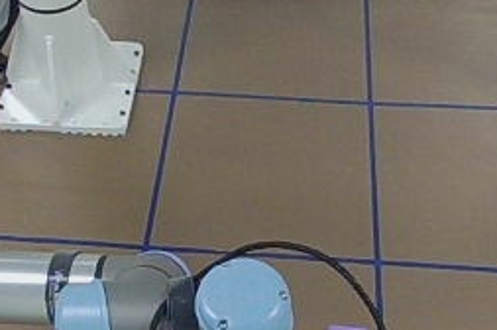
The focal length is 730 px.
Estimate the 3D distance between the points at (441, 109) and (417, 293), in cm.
45.9
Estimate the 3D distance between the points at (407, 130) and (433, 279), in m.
0.350
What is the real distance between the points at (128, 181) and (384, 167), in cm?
47.6
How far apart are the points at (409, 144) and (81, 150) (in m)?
0.629
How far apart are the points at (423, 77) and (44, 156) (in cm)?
78.4
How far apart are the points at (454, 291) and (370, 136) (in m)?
0.375
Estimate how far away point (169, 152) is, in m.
1.378
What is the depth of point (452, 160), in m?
1.371
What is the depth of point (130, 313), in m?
0.583
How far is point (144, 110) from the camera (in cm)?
144.5
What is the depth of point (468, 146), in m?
1.395
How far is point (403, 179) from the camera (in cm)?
134.3
